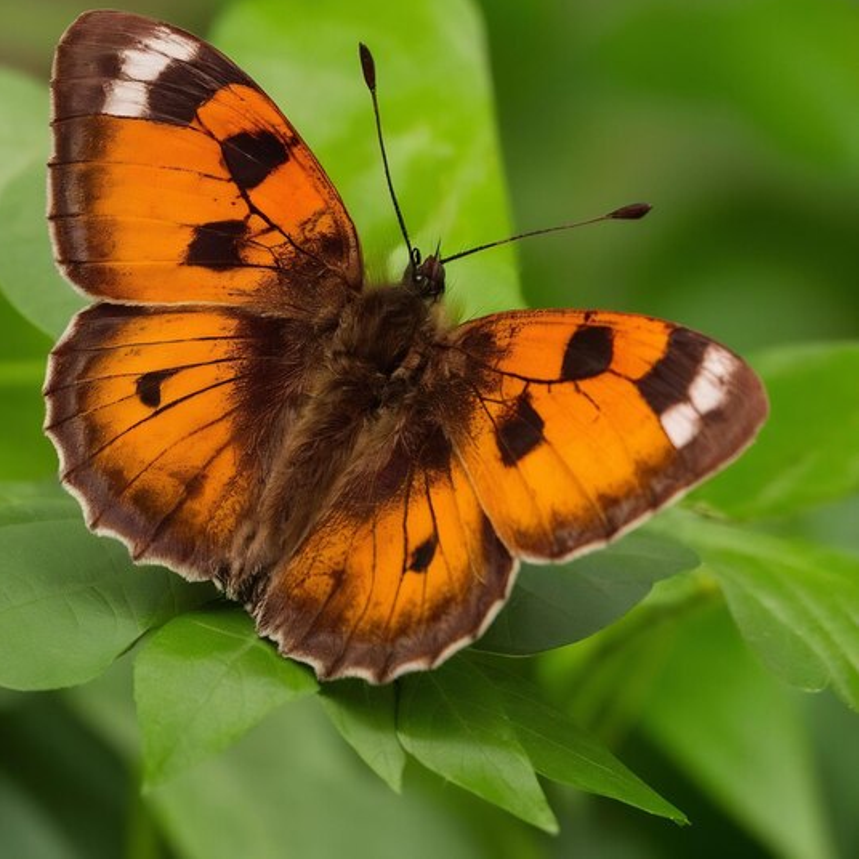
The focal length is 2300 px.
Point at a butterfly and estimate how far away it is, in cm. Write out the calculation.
Position in the image: (327, 377)
Edges: (52, 191), (603, 544)
Size in pixels = sqrt((603 - 52)^2 + (544 - 191)^2) = 654 px
Physical size ≈ 3.8 cm
Distance = focal length * physical size / size in pixels = 2300 * 3.8 / 654 = 13.4 cm
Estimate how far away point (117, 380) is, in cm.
13.3
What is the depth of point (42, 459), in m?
0.157
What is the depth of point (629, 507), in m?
0.124
